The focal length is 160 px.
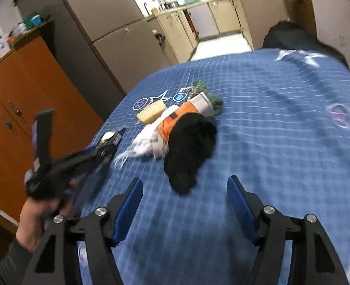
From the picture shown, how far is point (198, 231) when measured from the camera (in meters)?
0.12

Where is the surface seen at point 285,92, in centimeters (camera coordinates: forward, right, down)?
(18.0, 16.0, -7.4)

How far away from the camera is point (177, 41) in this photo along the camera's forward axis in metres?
1.60

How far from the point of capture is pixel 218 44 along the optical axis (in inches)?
82.81

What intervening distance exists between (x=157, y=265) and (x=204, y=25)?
3.20 meters

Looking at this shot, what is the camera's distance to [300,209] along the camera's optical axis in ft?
0.30

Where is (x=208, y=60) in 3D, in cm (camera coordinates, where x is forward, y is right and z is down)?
(35.3, 8.4, -20.8)

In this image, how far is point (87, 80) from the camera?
0.79 meters

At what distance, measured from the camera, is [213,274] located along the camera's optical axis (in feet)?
0.30

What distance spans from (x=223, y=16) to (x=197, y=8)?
0.49 metres

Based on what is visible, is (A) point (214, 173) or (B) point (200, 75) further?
(B) point (200, 75)

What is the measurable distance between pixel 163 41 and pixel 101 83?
99.4 centimetres

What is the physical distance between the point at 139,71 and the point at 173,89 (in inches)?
28.95

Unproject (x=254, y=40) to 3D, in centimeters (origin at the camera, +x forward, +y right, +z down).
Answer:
(111.0, 73.5, -97.5)

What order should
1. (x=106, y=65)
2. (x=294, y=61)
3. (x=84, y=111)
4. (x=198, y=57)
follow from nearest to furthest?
(x=294, y=61)
(x=106, y=65)
(x=84, y=111)
(x=198, y=57)

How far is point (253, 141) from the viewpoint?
160 millimetres

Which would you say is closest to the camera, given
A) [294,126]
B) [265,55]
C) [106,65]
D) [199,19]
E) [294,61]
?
[294,126]

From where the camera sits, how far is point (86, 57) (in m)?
0.66

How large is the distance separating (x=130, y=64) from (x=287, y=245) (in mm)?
1017

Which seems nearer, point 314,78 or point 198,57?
point 314,78

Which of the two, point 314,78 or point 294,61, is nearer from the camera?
point 314,78

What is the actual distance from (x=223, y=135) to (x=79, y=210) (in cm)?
25.1

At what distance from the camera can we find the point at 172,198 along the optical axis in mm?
160
